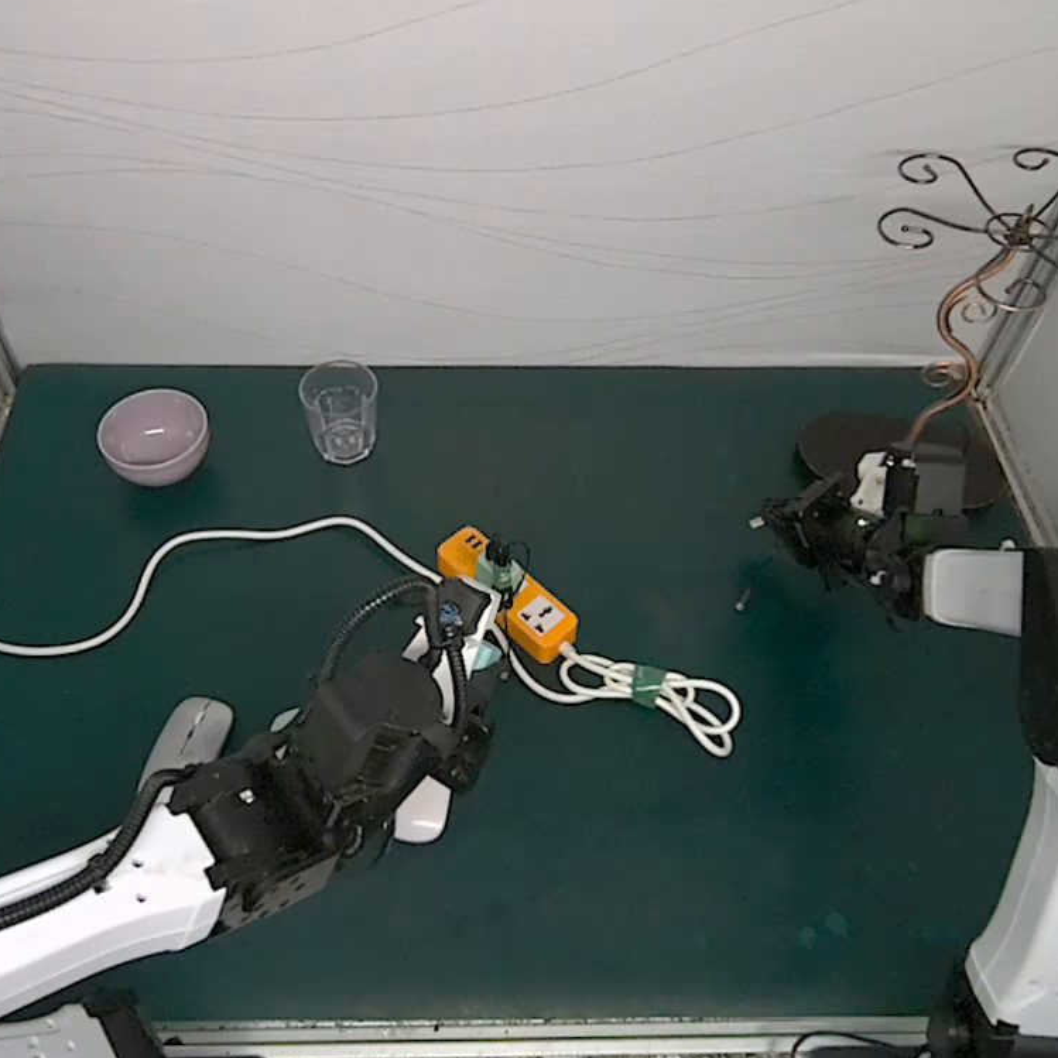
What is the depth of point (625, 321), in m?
1.23
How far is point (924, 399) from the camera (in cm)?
105.9
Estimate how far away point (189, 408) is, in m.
1.12
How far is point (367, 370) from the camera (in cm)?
112.8
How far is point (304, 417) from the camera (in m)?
1.12
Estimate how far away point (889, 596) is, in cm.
82.2
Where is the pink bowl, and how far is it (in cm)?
(153, 437), 113.0 cm
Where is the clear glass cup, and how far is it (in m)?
(339, 397), 1.159 m
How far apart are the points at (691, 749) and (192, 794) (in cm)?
49.5
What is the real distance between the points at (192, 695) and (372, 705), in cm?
43.4
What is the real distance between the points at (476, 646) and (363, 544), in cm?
42.2
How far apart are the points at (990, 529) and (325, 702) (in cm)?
83.7
